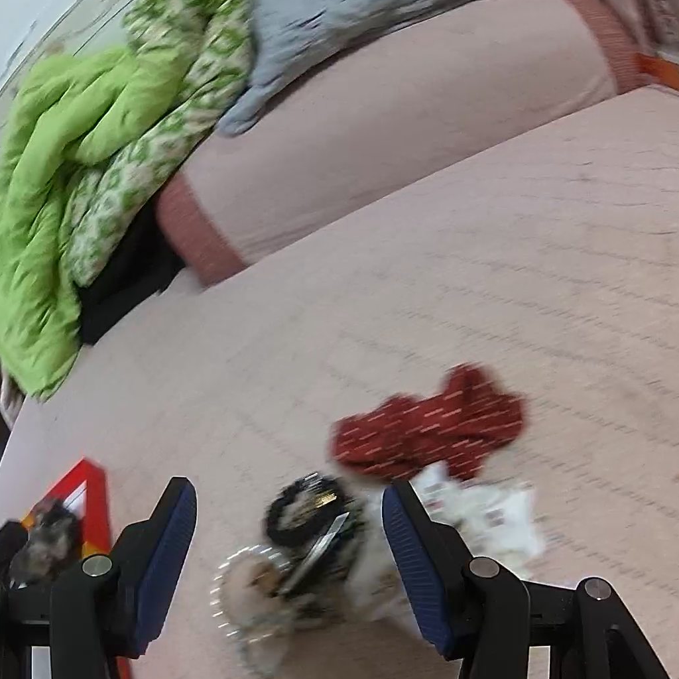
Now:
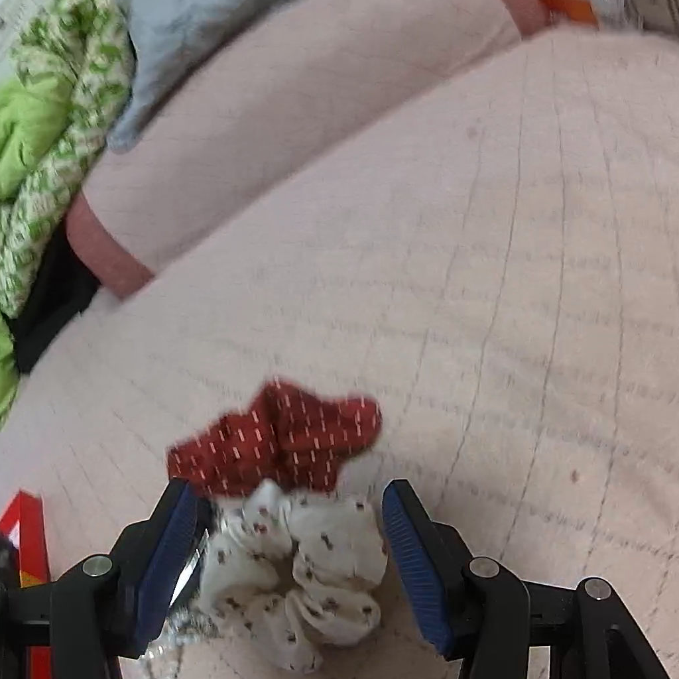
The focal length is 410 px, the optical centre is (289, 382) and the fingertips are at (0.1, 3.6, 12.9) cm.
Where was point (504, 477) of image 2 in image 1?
[625, 475]
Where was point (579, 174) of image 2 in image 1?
[676, 229]
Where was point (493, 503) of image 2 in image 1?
[616, 495]
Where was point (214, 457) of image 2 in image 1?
[389, 433]
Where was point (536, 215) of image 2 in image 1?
[643, 260]
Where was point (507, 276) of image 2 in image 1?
[623, 309]
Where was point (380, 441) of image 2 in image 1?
[520, 437]
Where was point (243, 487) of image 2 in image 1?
[408, 467]
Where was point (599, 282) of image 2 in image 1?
out of view
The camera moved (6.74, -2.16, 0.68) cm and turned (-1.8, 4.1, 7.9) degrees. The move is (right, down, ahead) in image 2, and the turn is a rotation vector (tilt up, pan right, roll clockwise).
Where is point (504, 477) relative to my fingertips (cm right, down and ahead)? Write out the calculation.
In image 1: (625, 475)
Lens distortion: too large to triangulate
Estimated depth ≈ 15.0 cm
Right of the camera ≈ 9.0 cm
Down from the camera ≈ 3.9 cm
From the fingertips = (right, down, depth) - fingertips = (9.0, 3.9, 15.0) - (0.1, 3.6, 12.9) = (8.9, 0.3, 2.1) cm
Would the fingertips close on that exact spot? no
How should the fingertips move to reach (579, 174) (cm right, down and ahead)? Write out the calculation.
In image 1: (676, 229)
Lens distortion: too large to triangulate
Estimated depth ≈ 18.8 cm
Right of the camera ≈ 18.7 cm
Down from the camera ≈ -13.4 cm
From the fingertips = (right, down, depth) - fingertips = (18.7, -13.4, 18.8) - (0.1, 3.6, 12.9) = (18.6, -17.0, 5.9) cm
Would the fingertips close on that exact spot? no
